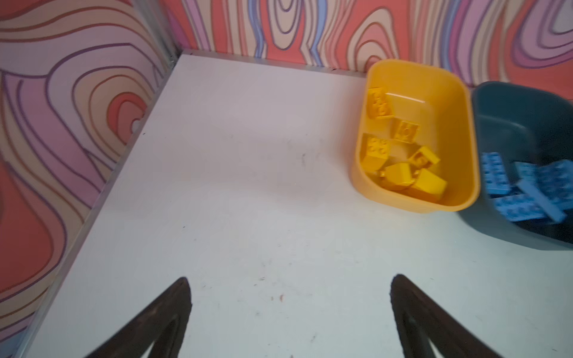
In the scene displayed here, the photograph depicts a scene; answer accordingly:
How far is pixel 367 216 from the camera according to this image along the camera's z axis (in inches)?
12.39

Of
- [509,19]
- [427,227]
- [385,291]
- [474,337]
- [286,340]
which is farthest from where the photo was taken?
[509,19]

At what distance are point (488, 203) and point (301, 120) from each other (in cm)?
29.6

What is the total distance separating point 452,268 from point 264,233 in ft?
0.901

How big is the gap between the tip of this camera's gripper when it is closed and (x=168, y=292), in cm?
5.0

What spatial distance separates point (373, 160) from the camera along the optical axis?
1.040 feet

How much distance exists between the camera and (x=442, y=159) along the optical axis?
1.112ft

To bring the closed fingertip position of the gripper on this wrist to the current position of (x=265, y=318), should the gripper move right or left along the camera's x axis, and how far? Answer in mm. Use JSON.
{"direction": "left", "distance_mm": 29}

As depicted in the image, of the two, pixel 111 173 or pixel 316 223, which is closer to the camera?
pixel 316 223

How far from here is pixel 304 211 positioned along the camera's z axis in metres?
0.317

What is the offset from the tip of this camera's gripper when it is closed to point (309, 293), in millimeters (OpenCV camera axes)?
(30, 99, 179)

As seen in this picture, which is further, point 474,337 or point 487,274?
point 487,274

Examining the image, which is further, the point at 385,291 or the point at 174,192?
the point at 174,192

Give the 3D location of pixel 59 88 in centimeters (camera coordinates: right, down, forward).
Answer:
(-33.7, -12.0, 29.5)

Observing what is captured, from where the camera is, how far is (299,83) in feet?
1.386

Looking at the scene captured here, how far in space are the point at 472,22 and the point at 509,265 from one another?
37.9 cm

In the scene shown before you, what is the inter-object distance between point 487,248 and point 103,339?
540 millimetres

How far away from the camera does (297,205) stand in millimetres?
321

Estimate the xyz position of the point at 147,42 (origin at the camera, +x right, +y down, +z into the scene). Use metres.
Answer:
(-0.302, -0.267, 0.430)

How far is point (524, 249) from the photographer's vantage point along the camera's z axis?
0.295 m

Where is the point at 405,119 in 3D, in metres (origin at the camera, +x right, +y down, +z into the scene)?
(0.223, -0.100, 0.382)

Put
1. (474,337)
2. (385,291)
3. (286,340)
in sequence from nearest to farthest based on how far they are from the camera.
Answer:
(474,337) → (286,340) → (385,291)

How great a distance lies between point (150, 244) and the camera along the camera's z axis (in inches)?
11.72

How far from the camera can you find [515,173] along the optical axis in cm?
33.8

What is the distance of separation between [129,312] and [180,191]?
163 mm

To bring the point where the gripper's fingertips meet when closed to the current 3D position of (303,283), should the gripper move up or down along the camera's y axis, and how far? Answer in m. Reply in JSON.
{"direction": "down", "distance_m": 0.089}

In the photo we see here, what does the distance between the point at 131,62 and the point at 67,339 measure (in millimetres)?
433
